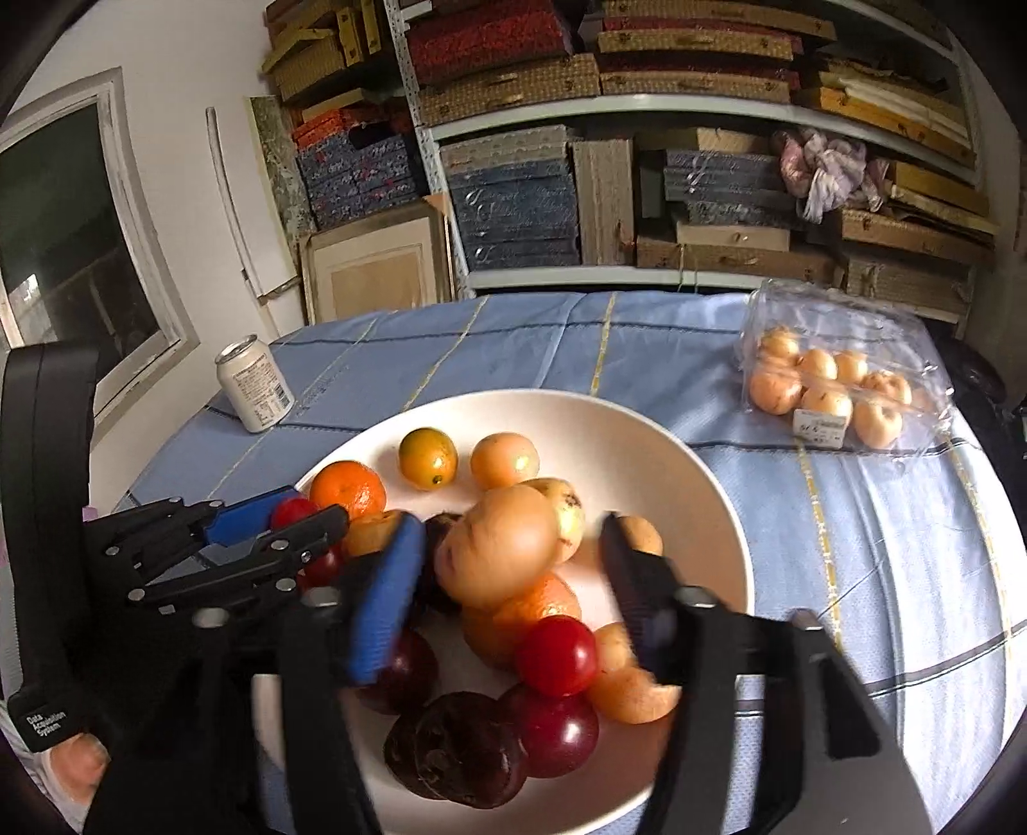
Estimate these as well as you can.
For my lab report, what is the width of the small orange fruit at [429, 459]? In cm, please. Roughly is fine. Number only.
4
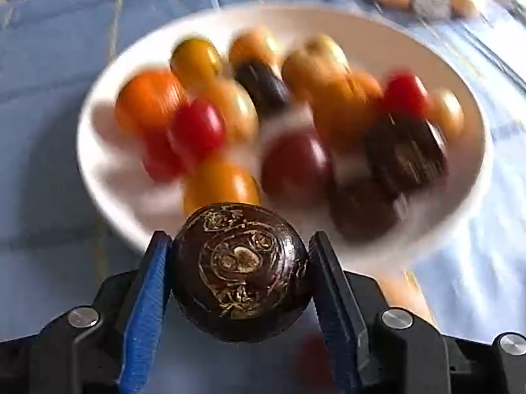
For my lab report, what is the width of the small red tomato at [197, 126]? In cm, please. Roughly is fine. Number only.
3
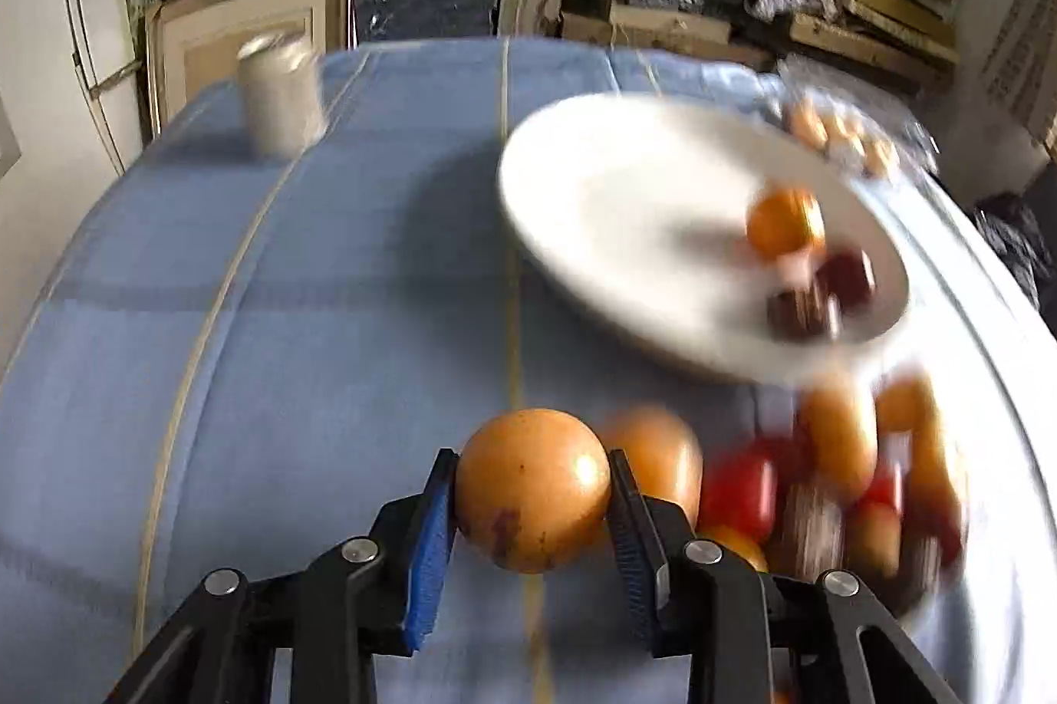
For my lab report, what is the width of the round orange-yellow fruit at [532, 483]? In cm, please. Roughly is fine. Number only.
4
